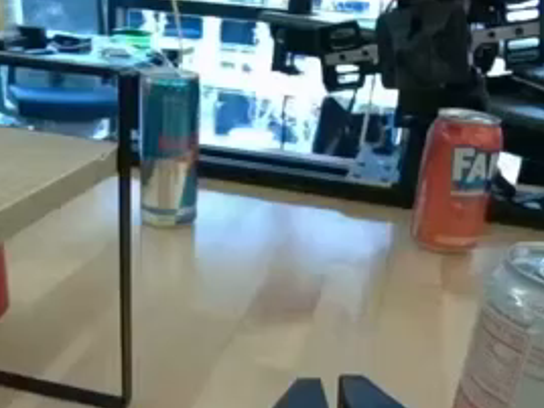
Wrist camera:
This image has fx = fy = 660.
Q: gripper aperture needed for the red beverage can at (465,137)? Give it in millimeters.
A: 60 millimeters, roughly.
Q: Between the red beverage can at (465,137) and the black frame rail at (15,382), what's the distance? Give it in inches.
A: About 16.2 inches, straight-line.
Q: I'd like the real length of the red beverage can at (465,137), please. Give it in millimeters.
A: I'd put the red beverage can at (465,137) at 125 millimeters.
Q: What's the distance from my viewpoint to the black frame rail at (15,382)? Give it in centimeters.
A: Depth: 37.3 centimeters.
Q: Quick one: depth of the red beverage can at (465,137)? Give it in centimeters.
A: I'd estimate 56.2 centimeters.
